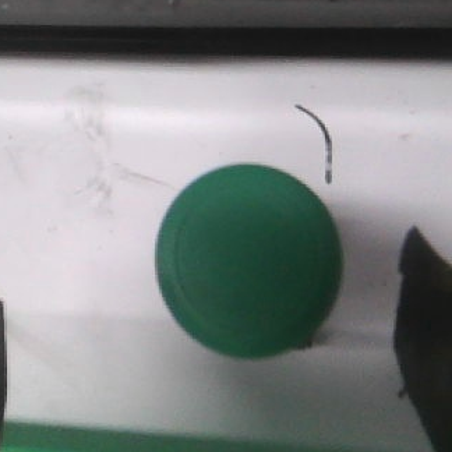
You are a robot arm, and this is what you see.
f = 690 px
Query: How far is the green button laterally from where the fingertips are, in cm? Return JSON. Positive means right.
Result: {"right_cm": 1.0}
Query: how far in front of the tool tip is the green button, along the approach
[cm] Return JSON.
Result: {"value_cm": 2.2}
